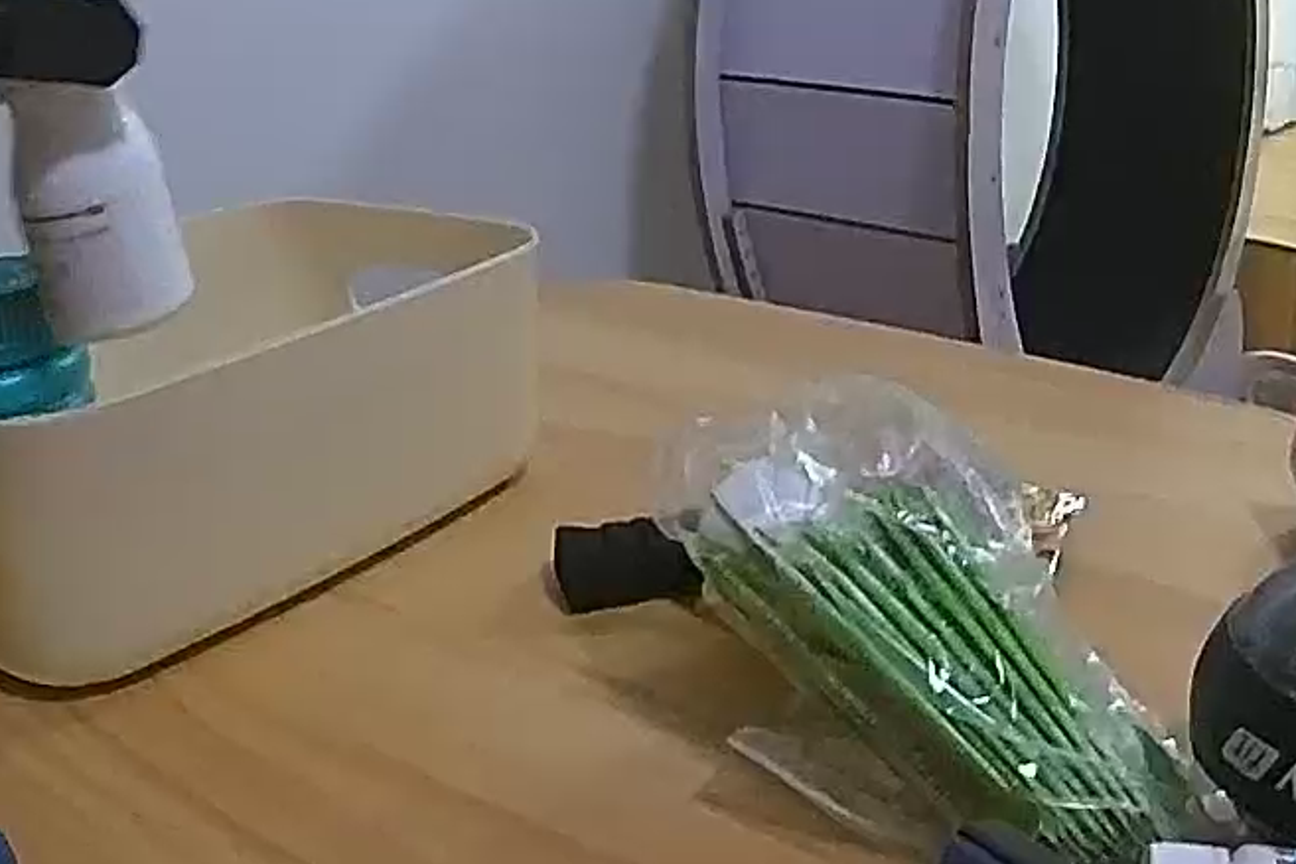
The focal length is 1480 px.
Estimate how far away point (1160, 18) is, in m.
1.592
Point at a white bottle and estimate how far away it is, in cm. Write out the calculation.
Pixel: (97, 217)
Edges: (18, 220), (164, 177)
Span in the image = √((164 − 18)² + (220 − 177)²) = 152 px
Real span ≈ 3.2 cm
Distance from the camera = focal length × real span / span in the image = 1480 × 3.2 / 152 = 31.2 cm
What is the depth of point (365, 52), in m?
1.145
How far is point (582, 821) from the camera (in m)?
0.283
